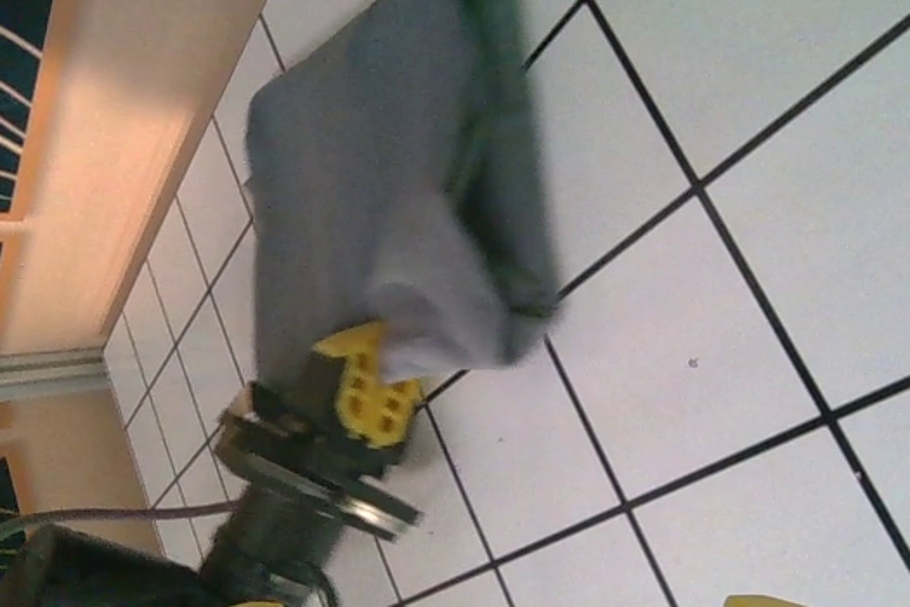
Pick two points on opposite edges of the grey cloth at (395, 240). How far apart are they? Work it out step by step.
True size ≈ 18.9 cm
Opposite edges: (365, 13), (414, 375)
Apparent size = √((414 − 365)² + (375 − 13)²) = 365 px
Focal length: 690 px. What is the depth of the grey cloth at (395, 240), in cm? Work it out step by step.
Distance = focal length × true size / apparent size = 690 × 18.9 / 365 = 35.7 cm
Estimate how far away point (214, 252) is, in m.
0.563
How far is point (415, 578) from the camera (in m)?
0.430
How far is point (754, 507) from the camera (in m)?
0.267
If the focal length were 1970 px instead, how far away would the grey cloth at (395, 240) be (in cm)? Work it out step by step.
Distance = focal length × true size / apparent size = 1970 × 18.9 / 365 = 102.0 cm
